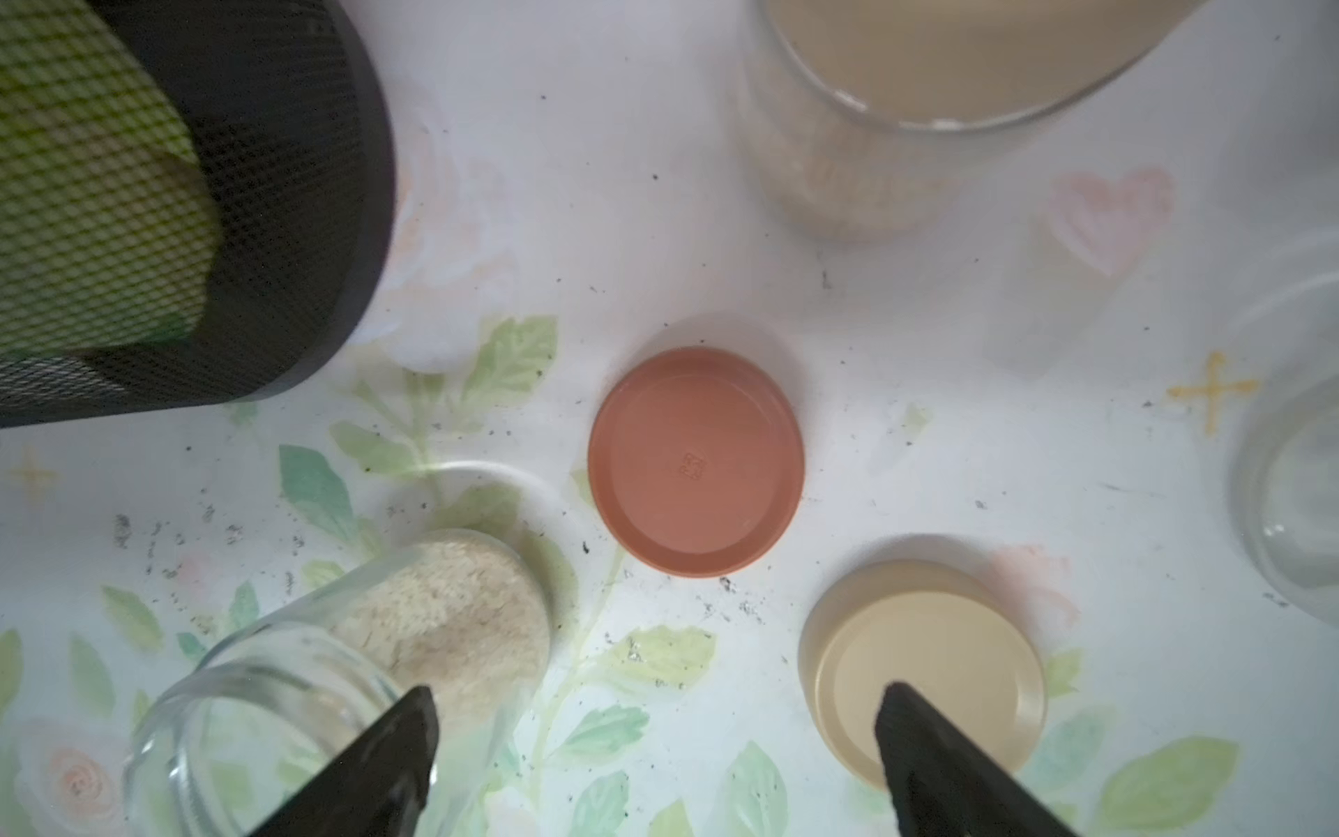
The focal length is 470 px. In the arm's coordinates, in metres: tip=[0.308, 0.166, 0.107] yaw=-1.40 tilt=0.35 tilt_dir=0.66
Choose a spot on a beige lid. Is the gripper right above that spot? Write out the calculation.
Beige lid: at (909, 620)
Spot straight below the gripper: (698, 542)
Offset right in the image ≈ 0.076 m
Offset up in the image ≈ -0.021 m
Image right, in the arm's axes = (cos(yaw), sin(yaw)) = (cos(-1.40), sin(-1.40)) = (0.170, -0.985)
Image up, in the arm's axes = (-sin(yaw), cos(yaw)) = (0.985, 0.170)
Move = offset right · image right + offset up · image up = 0.076 · (0.170, -0.985) + (-0.021) · (0.985, 0.170) = (-0.008, -0.078) m
New position = tip + move = (0.308, 0.166) + (-0.008, -0.078) = (0.300, 0.088) m
Distance to move = √((-0.008)² + (-0.078)²) = 0.078 m
Lined up (within 0.02 m)? 0.078 ≥ 0.02, so no
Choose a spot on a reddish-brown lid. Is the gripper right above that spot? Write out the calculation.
Reddish-brown lid: at (694, 457)
Spot straight below the gripper: (698, 542)
Offset right in the image ≈ -0.002 m
Offset up in the image ≈ 0.030 m
Image right, in the arm's axes = (cos(yaw), sin(yaw)) = (cos(-1.40), sin(-1.40)) = (0.170, -0.985)
Image up, in the arm's axes = (-sin(yaw), cos(yaw)) = (0.985, 0.170)
Move = offset right · image right + offset up · image up = -0.002 · (0.170, -0.985) + 0.030 · (0.985, 0.170) = (0.029, 0.007) m
New position = tip + move = (0.308, 0.166) + (0.029, 0.007) = (0.337, 0.173) m
Distance to move = √(0.029² + 0.007²) = 0.030 m
Lined up (within 0.02 m)? 0.030 ≥ 0.02, so no
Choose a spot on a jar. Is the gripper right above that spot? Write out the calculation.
Jar: at (434, 617)
Spot straight below the gripper: (698, 542)
Offset right in the image ≈ -0.086 m
Offset up in the image ≈ -0.018 m
Image right, in the arm's axes = (cos(yaw), sin(yaw)) = (cos(-1.40), sin(-1.40)) = (0.170, -0.985)
Image up, in the arm's axes = (-sin(yaw), cos(yaw)) = (0.985, 0.170)
Move = offset right · image right + offset up · image up = -0.086 · (0.170, -0.985) + (-0.018) · (0.985, 0.170) = (-0.032, 0.082) m
New position = tip + move = (0.308, 0.166) + (-0.032, 0.082) = (0.276, 0.248) m
Distance to move = √((-0.032)² + 0.082²) = 0.088 m
Lined up (within 0.02 m)? 0.088 ≥ 0.02, so no
